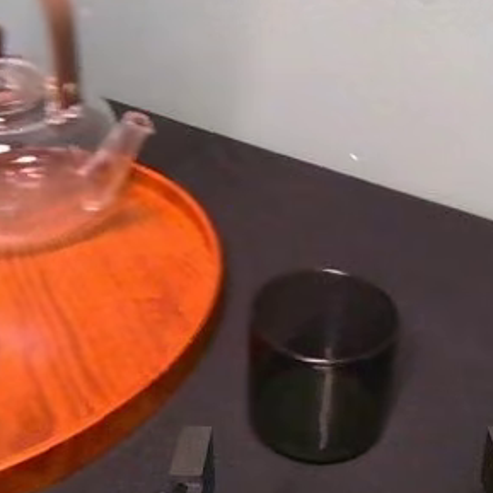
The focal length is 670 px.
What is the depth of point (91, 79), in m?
0.66
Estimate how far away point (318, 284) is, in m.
0.31
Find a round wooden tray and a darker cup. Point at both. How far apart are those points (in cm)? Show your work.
Round wooden tray: pixel (55, 347), depth ≈ 33.2 cm
Darker cup: pixel (324, 328), depth ≈ 32.5 cm
Difference in the image plane ≈ 13.4 cm
Depth difference = 33.2 - 32.5 = 0.7 cm
Straight-line distance = √(difference in the image plane² + depth difference²) = √(13.4² + 0.7²) = 13.4 cm
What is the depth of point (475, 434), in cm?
30.8
